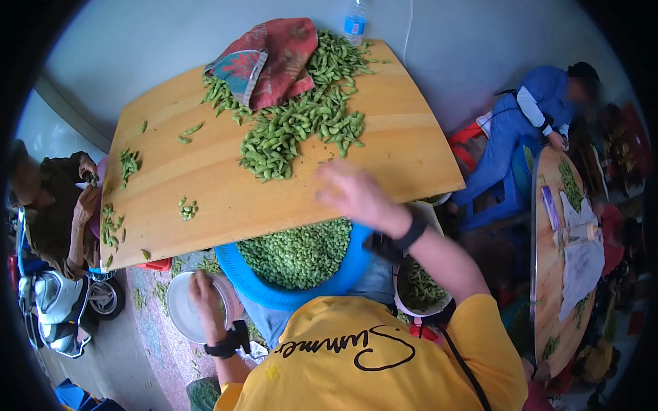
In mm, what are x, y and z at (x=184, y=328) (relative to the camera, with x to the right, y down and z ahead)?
(-585, 476, 605)

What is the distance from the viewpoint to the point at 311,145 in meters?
0.436

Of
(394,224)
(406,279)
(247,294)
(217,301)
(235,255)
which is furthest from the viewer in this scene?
(406,279)

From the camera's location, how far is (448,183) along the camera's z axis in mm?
443

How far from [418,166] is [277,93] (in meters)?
0.352

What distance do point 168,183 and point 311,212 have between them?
0.339m

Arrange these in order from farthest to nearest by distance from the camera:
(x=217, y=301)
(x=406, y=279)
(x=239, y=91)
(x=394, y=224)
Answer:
(x=406, y=279)
(x=239, y=91)
(x=217, y=301)
(x=394, y=224)

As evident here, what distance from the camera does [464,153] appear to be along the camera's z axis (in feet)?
3.821

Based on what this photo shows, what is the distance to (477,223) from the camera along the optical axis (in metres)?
1.045

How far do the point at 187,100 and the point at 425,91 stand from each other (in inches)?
53.33

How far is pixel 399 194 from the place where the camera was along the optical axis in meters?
0.418

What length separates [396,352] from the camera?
0.586 ft

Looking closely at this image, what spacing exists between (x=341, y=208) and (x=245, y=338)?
31.7 cm

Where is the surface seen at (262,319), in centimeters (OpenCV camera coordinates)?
(-17.6, 29.6, 48.7)

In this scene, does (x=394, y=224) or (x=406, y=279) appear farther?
(x=406, y=279)

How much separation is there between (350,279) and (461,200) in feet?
3.280

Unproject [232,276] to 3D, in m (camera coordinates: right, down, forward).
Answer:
(-0.240, 0.172, 0.473)

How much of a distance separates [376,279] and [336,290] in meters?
0.110

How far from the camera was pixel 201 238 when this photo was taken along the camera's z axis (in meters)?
0.368

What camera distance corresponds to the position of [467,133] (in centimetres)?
116.8

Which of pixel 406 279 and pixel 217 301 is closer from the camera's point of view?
pixel 217 301

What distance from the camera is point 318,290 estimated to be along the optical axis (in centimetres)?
56.0
